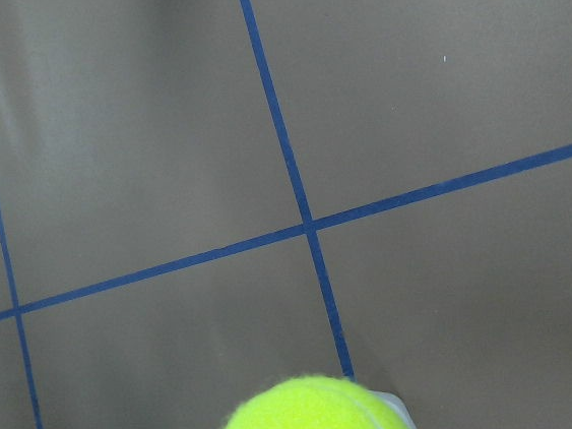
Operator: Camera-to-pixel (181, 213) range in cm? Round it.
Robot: 49 centimetres
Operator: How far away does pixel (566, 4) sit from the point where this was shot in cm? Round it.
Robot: 36 centimetres
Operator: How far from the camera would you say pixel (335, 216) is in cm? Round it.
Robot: 43 centimetres
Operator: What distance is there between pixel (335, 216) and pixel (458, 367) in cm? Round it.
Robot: 16 centimetres
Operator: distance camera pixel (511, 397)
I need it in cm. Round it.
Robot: 38 centimetres
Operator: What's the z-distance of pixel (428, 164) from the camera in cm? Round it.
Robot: 40 centimetres
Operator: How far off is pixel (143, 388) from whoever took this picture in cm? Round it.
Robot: 51 centimetres
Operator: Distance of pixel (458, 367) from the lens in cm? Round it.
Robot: 39 centimetres
